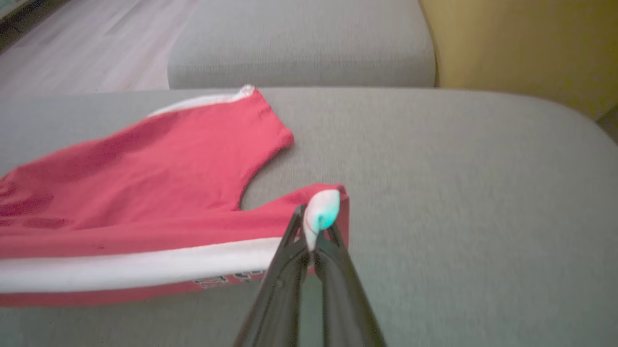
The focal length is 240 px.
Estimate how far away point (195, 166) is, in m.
0.256
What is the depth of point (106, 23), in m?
1.413
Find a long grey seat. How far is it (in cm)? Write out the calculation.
Position in the image: (264, 42)
Edges: (176, 44), (432, 42)
Apparent size = √((432 − 176)² + (44 − 42)²) = 256 px
Actual size ≈ 51.9 cm
Distance from the camera = focal length × actual size / apparent size = 240 × 51.9 / 256 = 48.7 cm
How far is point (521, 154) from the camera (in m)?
0.262
